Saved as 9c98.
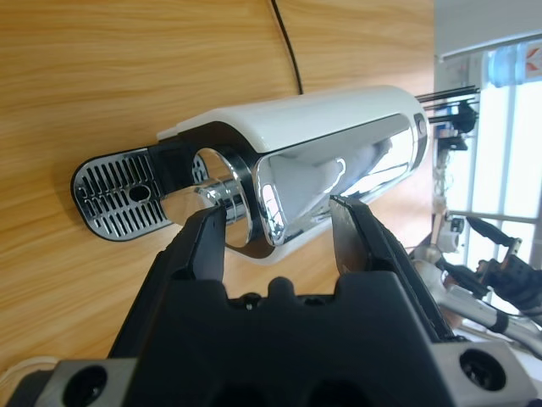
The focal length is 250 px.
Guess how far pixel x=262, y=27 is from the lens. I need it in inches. 13.7 inches.
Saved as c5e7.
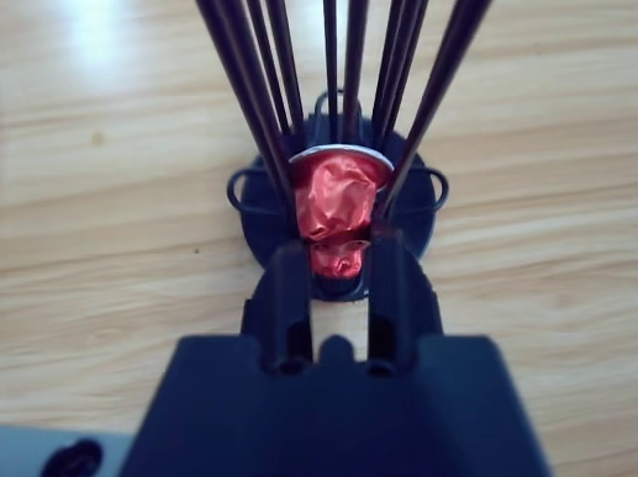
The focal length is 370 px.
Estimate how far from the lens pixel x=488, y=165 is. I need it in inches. 8.6 inches.
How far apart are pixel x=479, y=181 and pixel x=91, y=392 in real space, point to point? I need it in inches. 9.6 inches.
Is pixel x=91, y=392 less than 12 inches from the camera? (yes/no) Yes.
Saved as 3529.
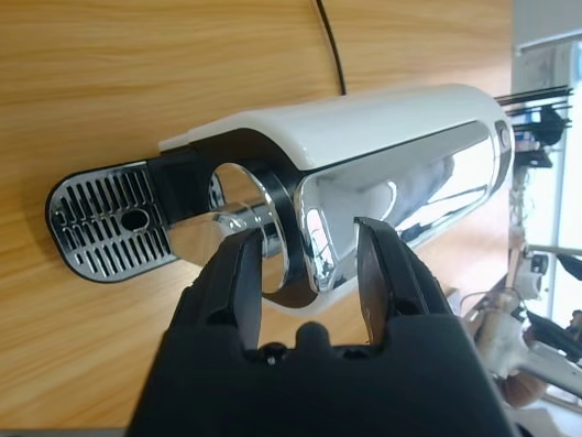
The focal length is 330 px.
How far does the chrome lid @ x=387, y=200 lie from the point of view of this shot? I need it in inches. 6.0 inches.
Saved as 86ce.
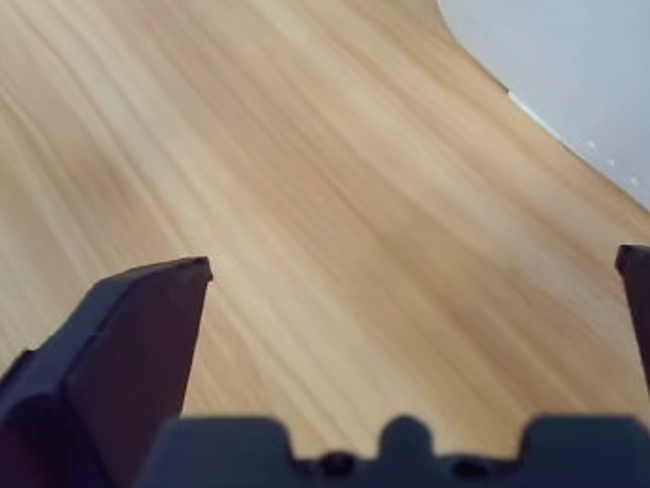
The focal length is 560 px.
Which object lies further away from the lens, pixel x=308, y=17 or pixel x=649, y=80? Pixel x=308, y=17.
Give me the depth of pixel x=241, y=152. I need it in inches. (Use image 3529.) 6.4 inches.
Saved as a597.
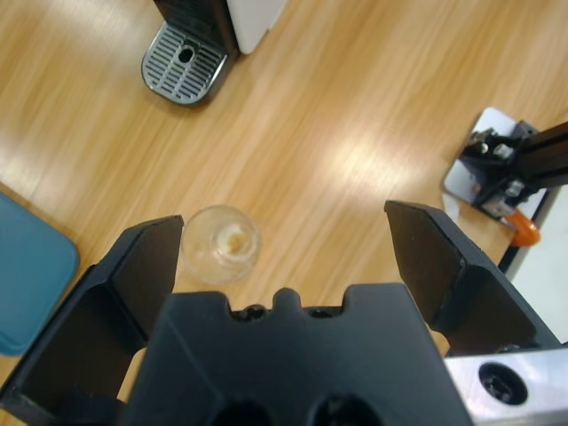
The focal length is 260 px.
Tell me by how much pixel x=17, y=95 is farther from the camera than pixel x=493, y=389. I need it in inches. 10.6 inches.
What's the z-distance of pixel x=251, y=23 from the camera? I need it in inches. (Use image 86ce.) 13.8 inches.
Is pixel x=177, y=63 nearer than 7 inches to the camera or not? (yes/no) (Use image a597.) No.
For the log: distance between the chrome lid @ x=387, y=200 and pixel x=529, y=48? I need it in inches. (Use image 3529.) 74.8 inches.
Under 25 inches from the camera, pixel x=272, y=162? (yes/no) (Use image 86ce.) Yes.
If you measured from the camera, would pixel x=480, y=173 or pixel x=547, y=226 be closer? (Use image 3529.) Pixel x=480, y=173.
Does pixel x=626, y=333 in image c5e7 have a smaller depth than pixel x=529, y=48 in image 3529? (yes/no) Yes.
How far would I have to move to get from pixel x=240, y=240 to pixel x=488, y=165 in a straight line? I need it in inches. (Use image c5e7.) 6.1 inches.
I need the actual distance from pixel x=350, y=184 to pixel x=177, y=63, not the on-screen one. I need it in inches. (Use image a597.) 9.4 inches.
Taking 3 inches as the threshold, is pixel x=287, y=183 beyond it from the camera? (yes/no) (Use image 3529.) Yes.
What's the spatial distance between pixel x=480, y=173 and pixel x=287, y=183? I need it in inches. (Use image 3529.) 5.3 inches.
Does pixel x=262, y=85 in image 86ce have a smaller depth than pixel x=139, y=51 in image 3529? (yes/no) No.
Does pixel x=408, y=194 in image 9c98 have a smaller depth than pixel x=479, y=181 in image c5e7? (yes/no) No.
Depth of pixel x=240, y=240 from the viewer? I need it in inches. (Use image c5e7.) 8.3 inches.
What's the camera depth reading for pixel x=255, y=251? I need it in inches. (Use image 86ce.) 12.2 inches.
